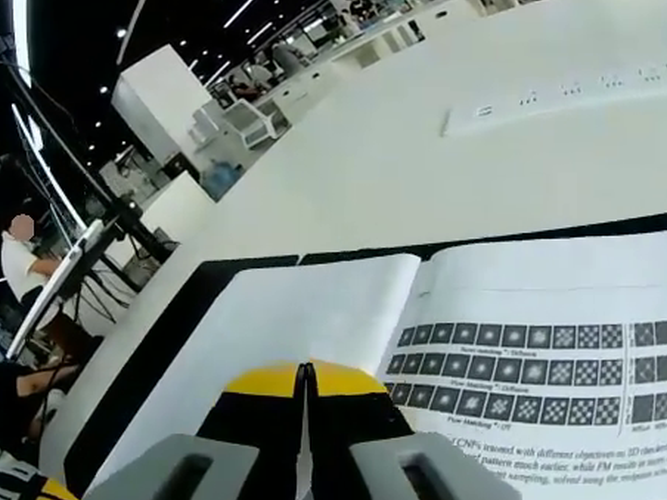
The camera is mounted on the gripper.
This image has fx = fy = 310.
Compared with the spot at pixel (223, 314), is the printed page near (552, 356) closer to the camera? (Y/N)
Y
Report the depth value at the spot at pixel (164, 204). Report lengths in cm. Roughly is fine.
~177 cm
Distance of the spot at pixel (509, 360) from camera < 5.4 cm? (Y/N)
N
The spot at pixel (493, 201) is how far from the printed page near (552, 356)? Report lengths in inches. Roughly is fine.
~4 in
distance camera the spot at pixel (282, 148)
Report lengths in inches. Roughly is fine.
~23 in
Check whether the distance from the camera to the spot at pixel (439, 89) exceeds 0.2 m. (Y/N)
Y
